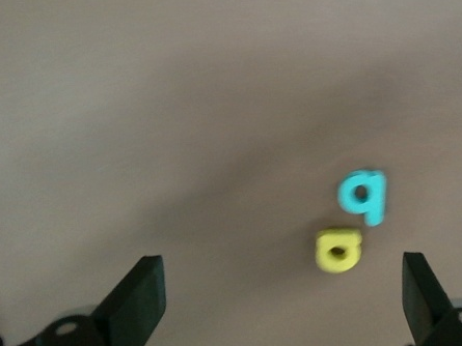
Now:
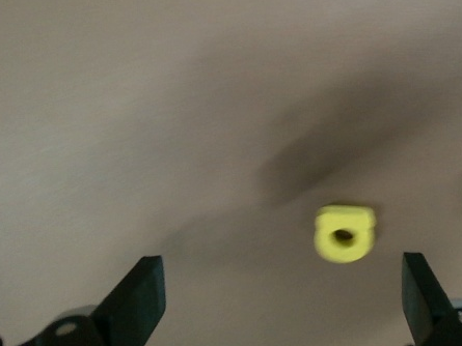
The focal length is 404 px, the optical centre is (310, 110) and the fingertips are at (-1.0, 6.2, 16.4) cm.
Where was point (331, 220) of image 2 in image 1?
[328, 241]
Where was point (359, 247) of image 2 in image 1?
[350, 259]
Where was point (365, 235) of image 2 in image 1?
[355, 250]
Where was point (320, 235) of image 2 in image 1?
[319, 252]
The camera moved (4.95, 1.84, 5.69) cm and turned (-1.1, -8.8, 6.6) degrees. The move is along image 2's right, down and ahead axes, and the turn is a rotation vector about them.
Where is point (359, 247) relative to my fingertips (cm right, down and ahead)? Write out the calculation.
In image 1: (350, 259)
Lens distortion: small
Corrected for the turn = (350, 259) rotated by (1.1, 8.8, -6.6) degrees = (431, 245)
Parallax in x = 431 - 359 = 72 px
Pixels from centre = 431 - 310 = 121 px
Depth = (focal length * move right - pixels from centre * move ahead) / parallax = (404 * 4.95 - 121 * 5.69) / 72 = (1999.8 - 688.49) / 72 = 1311.31 / 72 = 18.2 cm
Right of the camera = (x - centre x) * depth / focal length = (359 - 310) * 18.2 / 404 = 2.2 cm
Down from the camera = (y - centre y) * depth / focal length = (247 - 110) * 18.2 / 404 = 6.2 cm
Offset = (right, down, depth) - fingertips = (2.2, 6.2, 18.2) - (-1.0, 6.2, 16.4) = (3.2, 0.0, 1.8) cm
Between the fingers? no
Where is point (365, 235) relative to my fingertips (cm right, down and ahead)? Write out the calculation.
In image 1: (355, 250)
Lens distortion: small
Corrected for the turn = (355, 250) rotated by (1.1, 8.8, -6.6) degrees = (435, 236)
Parallax in x = 435 - 365 = 70 px
Pixels from centre = 435 - 310 = 125 px
Depth = (focal length * move right - pixels from centre * move ahead) / parallax = (404 * 4.95 - 125 * 5.69) / 70 = (1999.8 - 711.25) / 70 = 1288.55 / 70 = 18.4 cm
Right of the camera = (x - centre x) * depth / focal length = (365 - 310) * 18.4 / 404 = 2.5 cm
Down from the camera = (y - centre y) * depth / focal length = (235 - 110) * 18.4 / 404 = 5.7 cm
Offset = (right, down, depth) - fingertips = (2.5, 5.7, 18.4) - (-1.0, 6.2, 16.4) = (3.5, -0.5, 2.0) cm
Between the fingers? no
